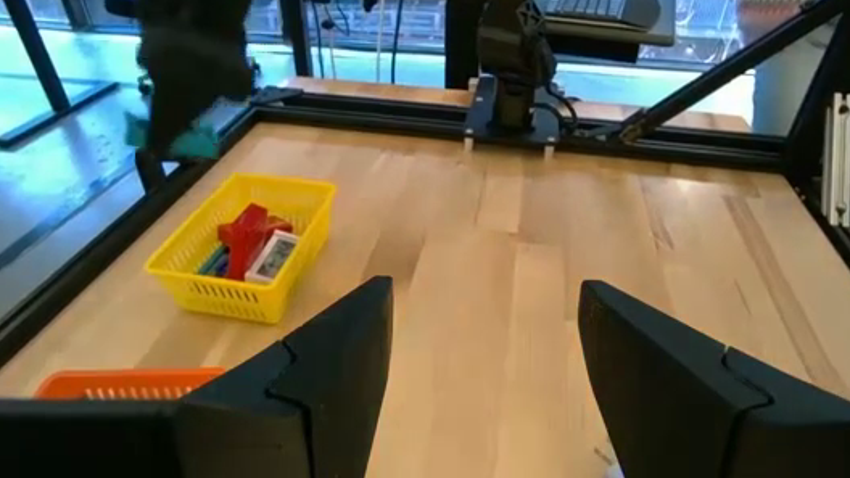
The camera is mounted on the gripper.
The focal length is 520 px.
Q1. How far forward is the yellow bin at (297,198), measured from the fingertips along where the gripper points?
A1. 40.4 cm along the approach axis.

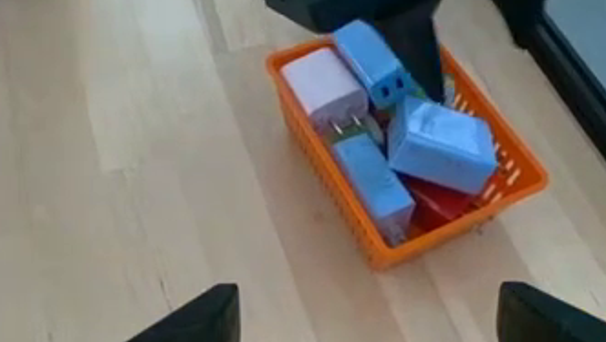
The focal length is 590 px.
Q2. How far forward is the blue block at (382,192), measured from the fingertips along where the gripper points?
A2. 22.1 cm along the approach axis.

